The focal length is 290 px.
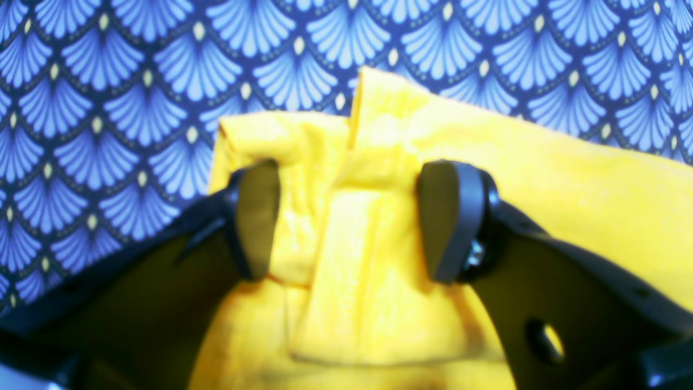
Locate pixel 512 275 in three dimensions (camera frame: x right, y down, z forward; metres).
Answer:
(0.041, 0.020, 0.074)

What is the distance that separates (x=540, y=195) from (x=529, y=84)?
0.05 metres

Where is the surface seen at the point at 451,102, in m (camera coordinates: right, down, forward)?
(0.038, -0.037, 0.112)

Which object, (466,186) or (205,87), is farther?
(205,87)

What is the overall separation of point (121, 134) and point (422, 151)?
11.8 cm

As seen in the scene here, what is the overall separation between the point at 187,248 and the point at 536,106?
0.448 ft

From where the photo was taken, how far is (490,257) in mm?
81

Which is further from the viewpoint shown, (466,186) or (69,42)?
(69,42)

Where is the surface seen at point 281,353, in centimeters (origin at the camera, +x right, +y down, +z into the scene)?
(-2.5, 5.5, 10.4)

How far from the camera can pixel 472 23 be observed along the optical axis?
11.7 centimetres

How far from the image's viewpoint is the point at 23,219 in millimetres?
119

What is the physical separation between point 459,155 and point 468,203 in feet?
0.12

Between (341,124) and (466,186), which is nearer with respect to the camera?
(466,186)

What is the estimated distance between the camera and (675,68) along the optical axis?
0.401 ft

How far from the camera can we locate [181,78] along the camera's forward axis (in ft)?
0.38

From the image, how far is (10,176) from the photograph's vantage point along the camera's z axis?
0.12 meters

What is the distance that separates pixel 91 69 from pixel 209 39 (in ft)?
0.16

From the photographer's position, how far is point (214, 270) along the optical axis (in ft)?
0.26

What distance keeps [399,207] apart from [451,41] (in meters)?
0.07

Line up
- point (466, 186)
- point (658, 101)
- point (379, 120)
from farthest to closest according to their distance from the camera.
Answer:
point (658, 101) → point (379, 120) → point (466, 186)

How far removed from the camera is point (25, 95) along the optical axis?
0.11m

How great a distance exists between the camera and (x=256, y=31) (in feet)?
0.37

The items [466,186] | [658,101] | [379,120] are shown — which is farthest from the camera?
[658,101]
